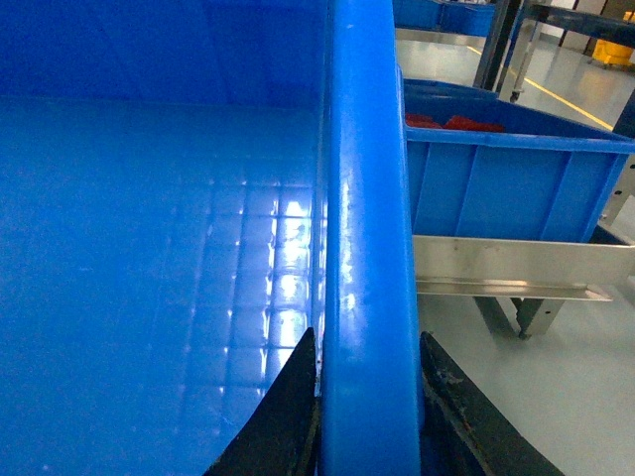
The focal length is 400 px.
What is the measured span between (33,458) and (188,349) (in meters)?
0.08

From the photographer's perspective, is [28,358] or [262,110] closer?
[28,358]

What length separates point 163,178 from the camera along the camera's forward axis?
259mm

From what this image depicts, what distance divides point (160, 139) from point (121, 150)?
0.086 feet

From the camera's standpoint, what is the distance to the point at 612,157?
1.837ft

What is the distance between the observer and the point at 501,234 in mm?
623

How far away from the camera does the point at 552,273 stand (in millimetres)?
657

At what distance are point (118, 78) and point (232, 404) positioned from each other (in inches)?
9.15

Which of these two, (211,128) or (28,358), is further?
(211,128)

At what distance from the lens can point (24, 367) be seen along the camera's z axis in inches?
8.22

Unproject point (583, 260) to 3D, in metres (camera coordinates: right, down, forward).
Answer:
(0.419, 0.021, 0.641)

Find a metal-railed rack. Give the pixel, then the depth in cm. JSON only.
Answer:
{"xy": [505, 267], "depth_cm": 64.1}

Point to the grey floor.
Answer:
[555, 396]

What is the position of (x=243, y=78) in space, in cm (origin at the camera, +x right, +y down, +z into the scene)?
(-5.5, -11.6, 27.3)

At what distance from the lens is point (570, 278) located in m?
0.66

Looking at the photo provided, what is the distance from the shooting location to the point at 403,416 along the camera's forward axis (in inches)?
2.83

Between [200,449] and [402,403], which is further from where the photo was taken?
[200,449]

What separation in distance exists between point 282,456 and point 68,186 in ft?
0.85

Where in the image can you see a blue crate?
(515, 170)

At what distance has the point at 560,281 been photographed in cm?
67.0
